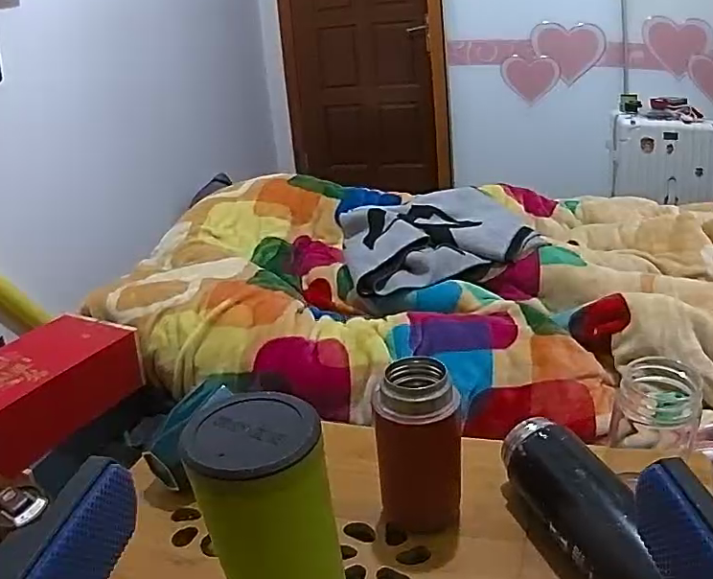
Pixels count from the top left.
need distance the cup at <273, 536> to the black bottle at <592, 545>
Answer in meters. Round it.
About 0.21 m.
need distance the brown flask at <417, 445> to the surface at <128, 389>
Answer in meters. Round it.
About 0.55 m.
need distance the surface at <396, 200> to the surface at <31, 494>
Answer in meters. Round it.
About 0.93 m.
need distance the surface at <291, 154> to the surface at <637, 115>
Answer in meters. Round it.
About 1.95 m.
